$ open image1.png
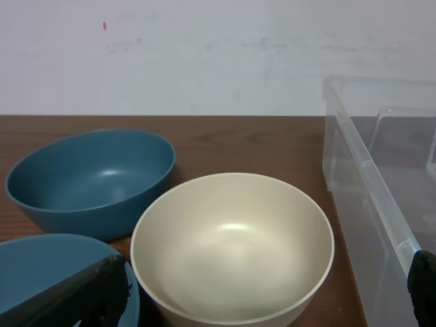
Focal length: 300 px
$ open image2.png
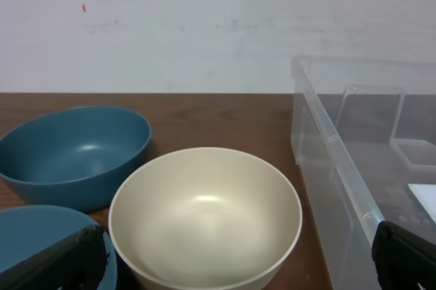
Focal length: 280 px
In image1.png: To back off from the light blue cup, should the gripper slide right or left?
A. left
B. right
B

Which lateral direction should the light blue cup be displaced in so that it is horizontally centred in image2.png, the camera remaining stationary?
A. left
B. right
B

